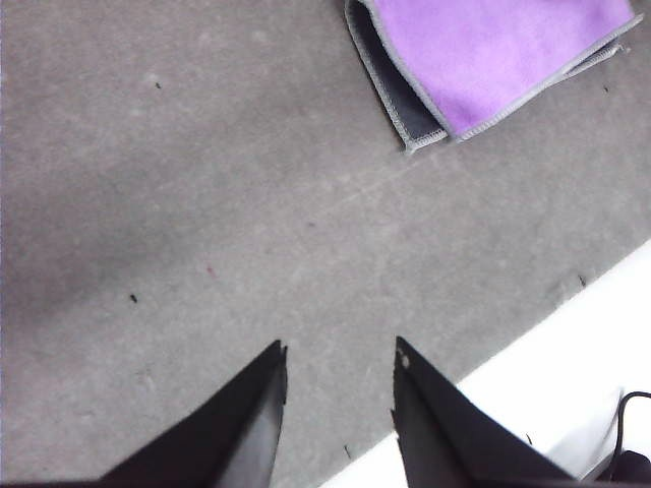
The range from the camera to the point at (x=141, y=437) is 10.1 inches.
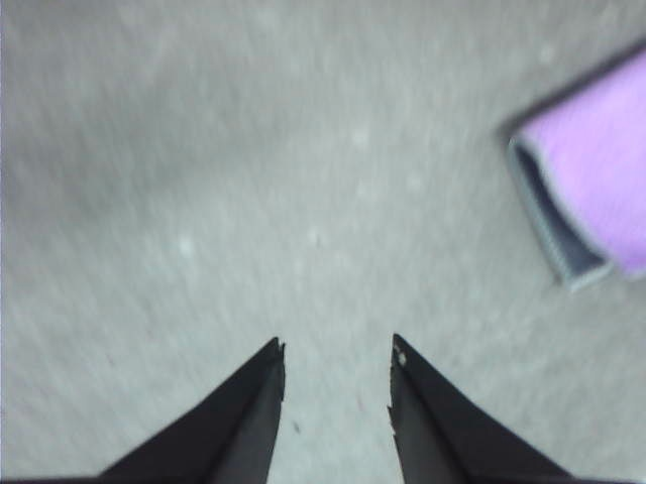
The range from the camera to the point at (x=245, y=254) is 11.3 inches.
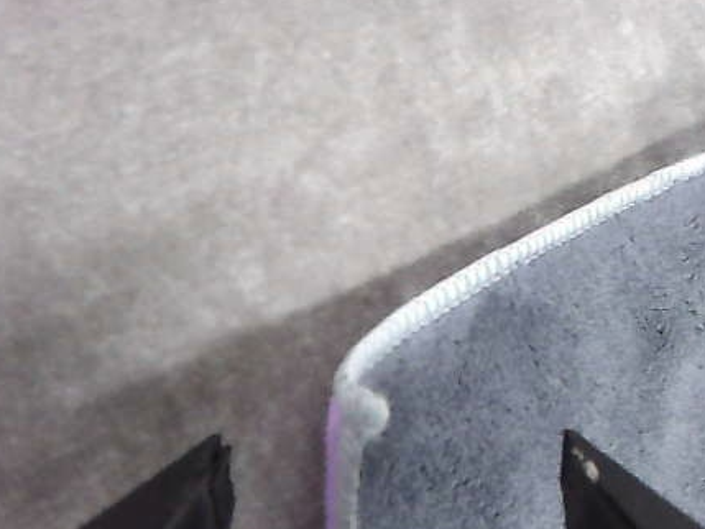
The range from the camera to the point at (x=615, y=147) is 7.3 inches.
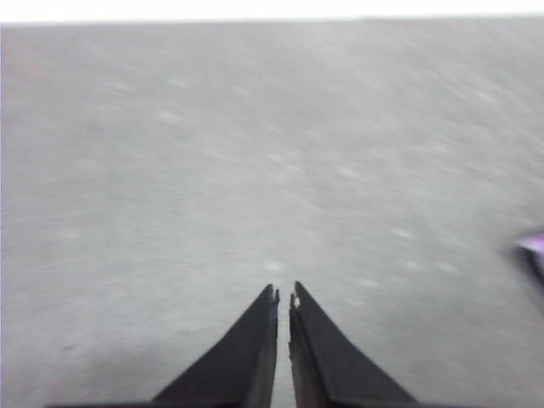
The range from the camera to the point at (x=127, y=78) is 19.7 inches.
